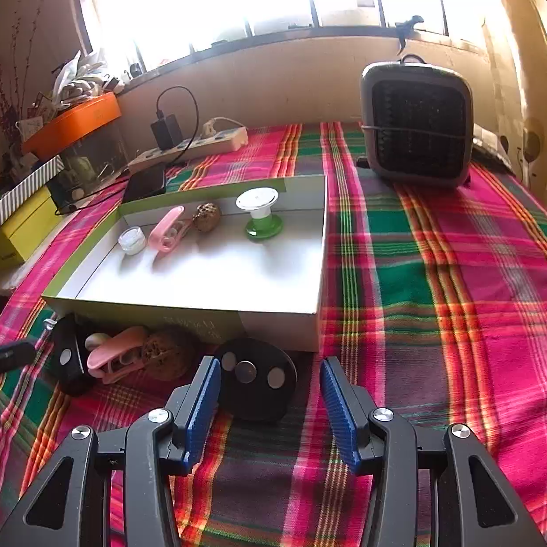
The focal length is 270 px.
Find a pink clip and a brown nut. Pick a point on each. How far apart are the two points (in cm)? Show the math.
Pink clip: pixel (167, 229), depth ≈ 22.8 cm
Brown nut: pixel (207, 216), depth ≈ 22.8 cm
Offset across the image ≈ 3.8 cm
Depth offset = 22.8 − 22.8 = 0.0 cm
Total distance = √(offset across the image² + depth offset²) = √(3.8² + 0.0²) = 3.8 cm
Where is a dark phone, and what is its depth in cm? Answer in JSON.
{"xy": [146, 182], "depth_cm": 37.9}
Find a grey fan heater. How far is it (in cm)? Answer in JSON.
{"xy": [417, 123], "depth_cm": 18.8}
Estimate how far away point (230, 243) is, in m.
0.23
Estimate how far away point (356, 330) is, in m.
0.15
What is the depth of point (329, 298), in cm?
16.9
